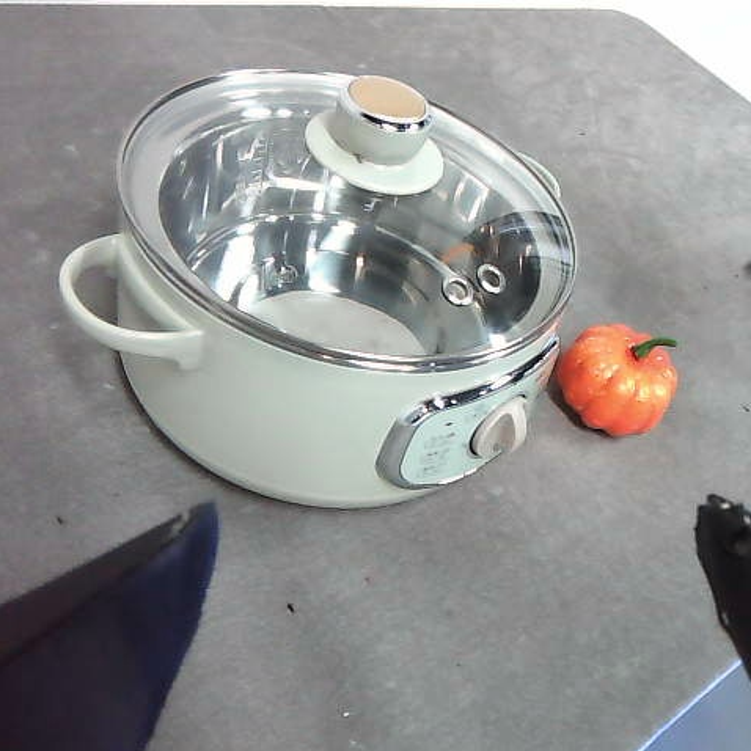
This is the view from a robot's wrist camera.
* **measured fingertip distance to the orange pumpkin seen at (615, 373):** 0.36 m.
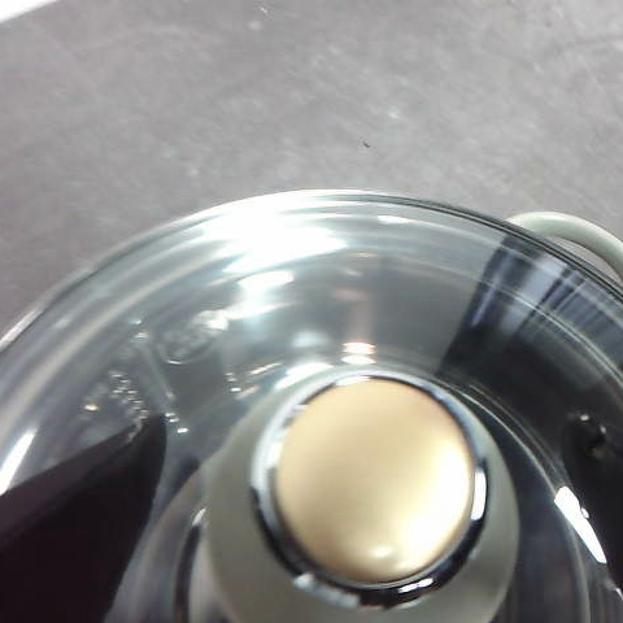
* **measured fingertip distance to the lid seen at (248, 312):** 0.10 m.
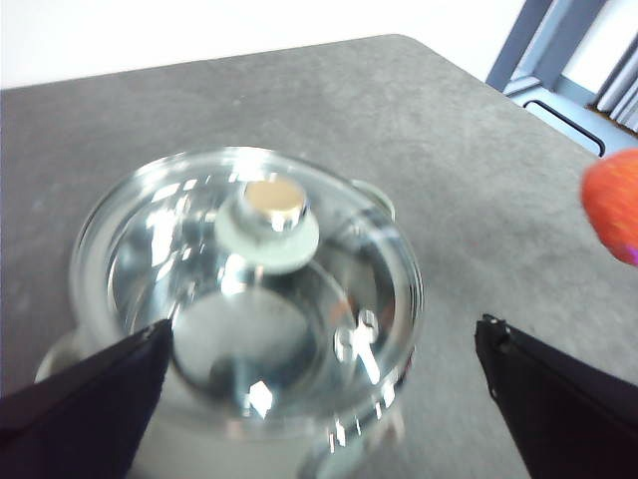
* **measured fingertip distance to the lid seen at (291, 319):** 0.32 m.
